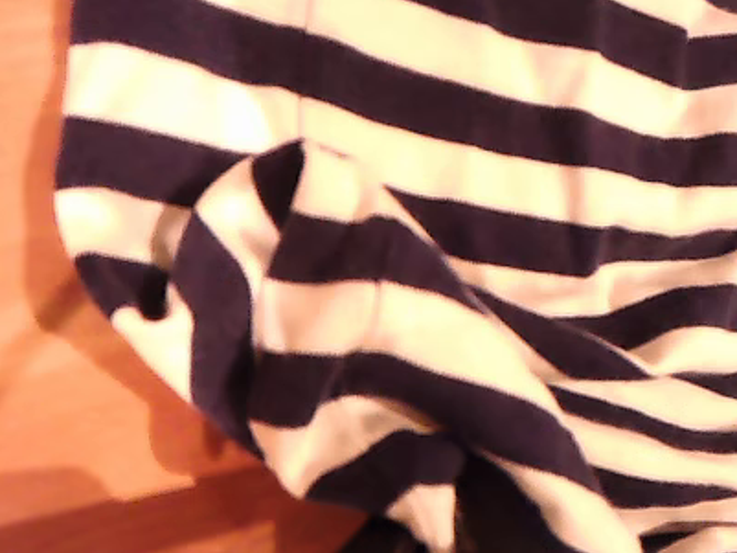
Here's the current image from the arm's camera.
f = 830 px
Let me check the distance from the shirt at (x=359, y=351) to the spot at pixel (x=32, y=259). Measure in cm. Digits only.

5.0

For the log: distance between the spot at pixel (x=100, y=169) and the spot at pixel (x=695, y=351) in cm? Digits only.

11.5

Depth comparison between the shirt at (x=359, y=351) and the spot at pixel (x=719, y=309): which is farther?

spot at pixel (x=719, y=309)

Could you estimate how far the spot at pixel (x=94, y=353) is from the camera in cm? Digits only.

13.0

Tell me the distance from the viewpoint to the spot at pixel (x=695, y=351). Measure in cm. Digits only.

16.2

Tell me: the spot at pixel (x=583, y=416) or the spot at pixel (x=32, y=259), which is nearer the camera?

spot at pixel (x=32, y=259)

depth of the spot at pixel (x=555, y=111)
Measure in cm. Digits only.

15.4

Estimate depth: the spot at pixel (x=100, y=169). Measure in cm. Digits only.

12.3

